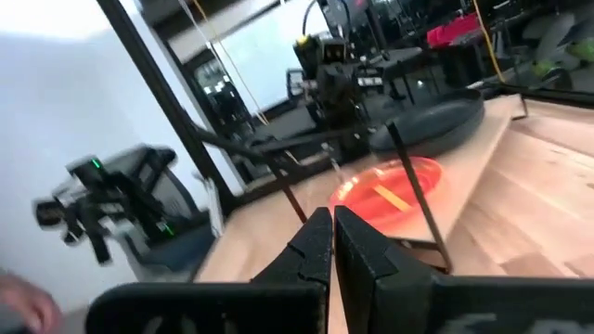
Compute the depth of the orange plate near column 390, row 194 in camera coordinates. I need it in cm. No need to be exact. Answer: It's roughly 41 centimetres from the lens.
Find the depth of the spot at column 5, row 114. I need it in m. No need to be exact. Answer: Close to 2.16 metres.
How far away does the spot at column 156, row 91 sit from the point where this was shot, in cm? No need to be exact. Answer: 72 centimetres, roughly.
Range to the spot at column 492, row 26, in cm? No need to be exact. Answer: Somewhere near 216 centimetres.
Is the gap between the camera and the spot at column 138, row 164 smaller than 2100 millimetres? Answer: Yes.
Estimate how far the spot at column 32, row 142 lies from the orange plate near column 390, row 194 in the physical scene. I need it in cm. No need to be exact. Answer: About 284 centimetres.
